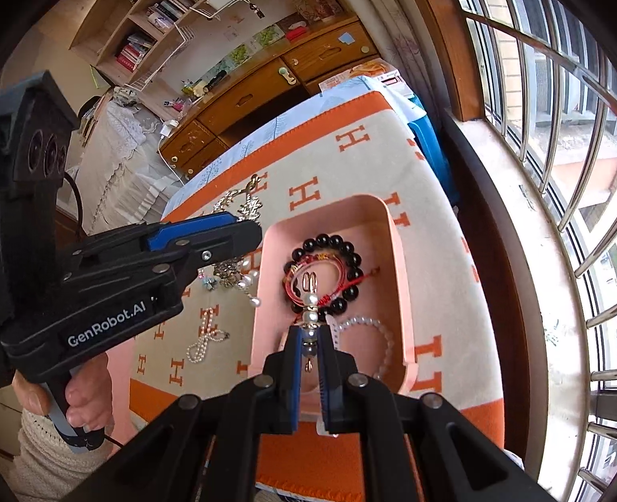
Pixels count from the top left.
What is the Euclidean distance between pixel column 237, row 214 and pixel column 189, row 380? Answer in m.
~0.270 metres
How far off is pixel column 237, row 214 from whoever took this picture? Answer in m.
~0.387 metres
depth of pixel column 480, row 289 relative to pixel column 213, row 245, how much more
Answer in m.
~0.044 metres
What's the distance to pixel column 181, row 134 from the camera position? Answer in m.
~1.007 metres
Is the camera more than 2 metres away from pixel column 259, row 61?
no
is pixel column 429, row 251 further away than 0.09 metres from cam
yes
